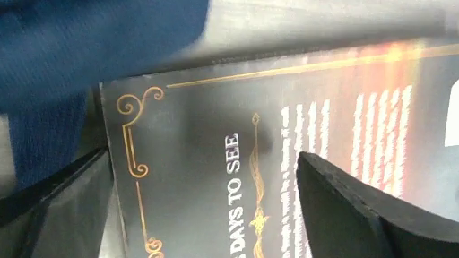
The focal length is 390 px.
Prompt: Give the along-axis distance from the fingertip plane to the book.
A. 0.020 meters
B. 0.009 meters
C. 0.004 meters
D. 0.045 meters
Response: D.

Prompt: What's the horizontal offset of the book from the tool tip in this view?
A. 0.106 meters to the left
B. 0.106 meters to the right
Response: B.

